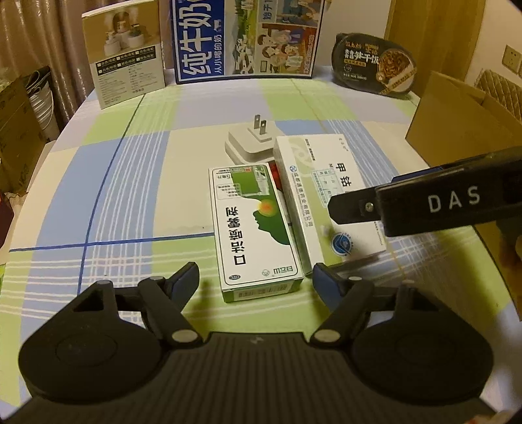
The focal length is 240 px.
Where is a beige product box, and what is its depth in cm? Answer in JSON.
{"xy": [127, 55], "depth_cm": 30.6}
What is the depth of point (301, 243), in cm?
18.0
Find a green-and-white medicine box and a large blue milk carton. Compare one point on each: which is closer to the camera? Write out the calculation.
Green-and-white medicine box: at (257, 228), depth: about 17.8 cm
Large blue milk carton: at (244, 39), depth: about 36.3 cm
Depths: 17.8 < 36.3
Closer to the camera: green-and-white medicine box
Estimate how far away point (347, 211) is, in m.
0.133
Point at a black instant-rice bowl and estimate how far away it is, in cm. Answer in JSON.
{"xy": [376, 65], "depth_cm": 40.3}
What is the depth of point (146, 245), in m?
0.195
